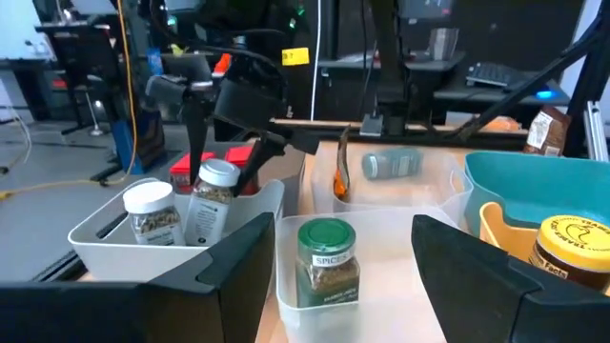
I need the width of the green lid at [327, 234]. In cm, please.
~4.3 cm
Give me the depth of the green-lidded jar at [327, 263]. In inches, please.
~8.7 in
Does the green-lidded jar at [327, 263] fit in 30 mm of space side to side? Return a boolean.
False
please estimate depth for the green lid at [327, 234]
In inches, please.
~9.2 in
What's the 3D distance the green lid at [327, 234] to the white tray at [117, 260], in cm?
~19.8 cm
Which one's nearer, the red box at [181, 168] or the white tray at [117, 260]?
The white tray
